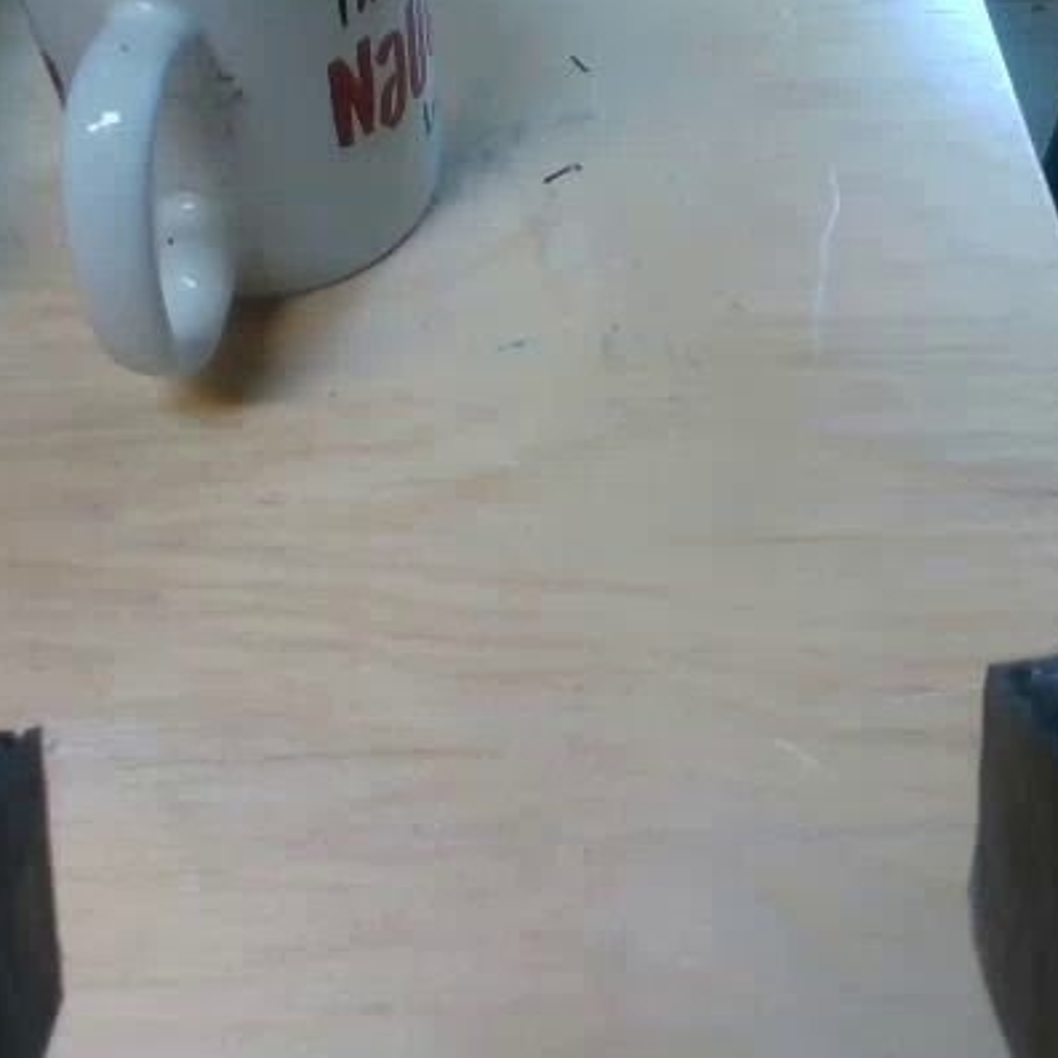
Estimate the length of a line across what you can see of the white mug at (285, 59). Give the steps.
Real size ≈ 7.7 cm
Endpoints: (55, 82), (432, 45)
Size in pixels = √((432 - 55)² + (82 - 45)²) = 379 px
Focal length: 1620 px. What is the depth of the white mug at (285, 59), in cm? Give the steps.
Distance from the camera = focal length · real size / size in pixels = 1620 · 7.7 / 379 = 32.9 cm
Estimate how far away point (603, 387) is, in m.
0.346
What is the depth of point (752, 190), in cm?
37.7
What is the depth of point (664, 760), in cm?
29.5
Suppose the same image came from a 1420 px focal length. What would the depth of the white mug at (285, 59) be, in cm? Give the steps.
Distance from the camera = focal length · real size / size in pixels = 1420 · 7.7 / 379 = 28.8 cm
